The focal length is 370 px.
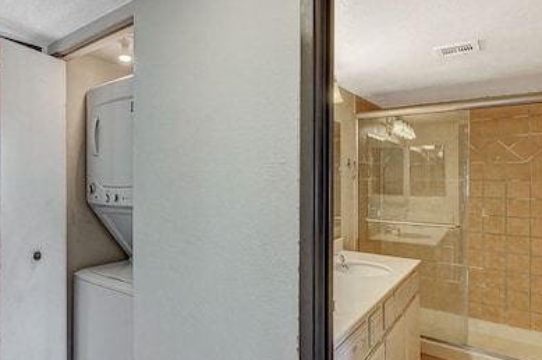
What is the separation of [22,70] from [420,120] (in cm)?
310

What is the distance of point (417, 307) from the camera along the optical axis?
270 centimetres

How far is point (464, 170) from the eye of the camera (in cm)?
350

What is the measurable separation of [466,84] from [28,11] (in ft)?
9.62

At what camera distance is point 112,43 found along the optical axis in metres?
1.99

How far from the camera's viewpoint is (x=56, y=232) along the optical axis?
1800 millimetres

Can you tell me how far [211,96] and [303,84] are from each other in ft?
1.07

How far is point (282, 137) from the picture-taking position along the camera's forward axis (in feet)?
3.60

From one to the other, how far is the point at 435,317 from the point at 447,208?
36.0 inches

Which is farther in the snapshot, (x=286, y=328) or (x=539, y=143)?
(x=539, y=143)

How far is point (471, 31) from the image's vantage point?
205 centimetres

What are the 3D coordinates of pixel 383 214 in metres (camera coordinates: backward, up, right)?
(-3.61, -0.31, 0.97)

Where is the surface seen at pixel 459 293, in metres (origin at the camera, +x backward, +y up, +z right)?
(-3.39, -0.93, 1.49)

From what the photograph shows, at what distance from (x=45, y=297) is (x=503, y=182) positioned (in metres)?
3.72

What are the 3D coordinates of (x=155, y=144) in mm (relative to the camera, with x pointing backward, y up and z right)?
(-1375, 136, -449)

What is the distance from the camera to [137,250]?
1.43 meters

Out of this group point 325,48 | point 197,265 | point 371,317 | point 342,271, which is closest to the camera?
point 325,48

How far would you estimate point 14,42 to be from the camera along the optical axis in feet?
5.41

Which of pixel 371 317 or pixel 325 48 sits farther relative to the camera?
pixel 371 317

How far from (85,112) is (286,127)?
1493 millimetres

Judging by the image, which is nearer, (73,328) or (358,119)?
(73,328)

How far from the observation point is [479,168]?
375 cm

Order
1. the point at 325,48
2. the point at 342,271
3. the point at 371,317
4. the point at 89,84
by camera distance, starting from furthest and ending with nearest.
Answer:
the point at 342,271 → the point at 89,84 → the point at 371,317 → the point at 325,48
